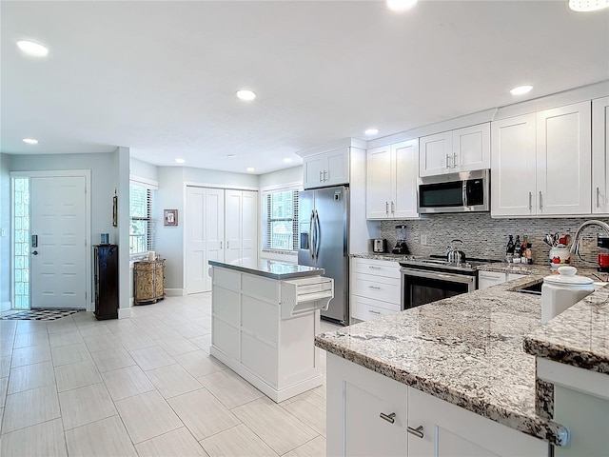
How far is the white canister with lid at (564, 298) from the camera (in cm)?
121.4
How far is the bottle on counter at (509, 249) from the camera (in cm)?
342.2
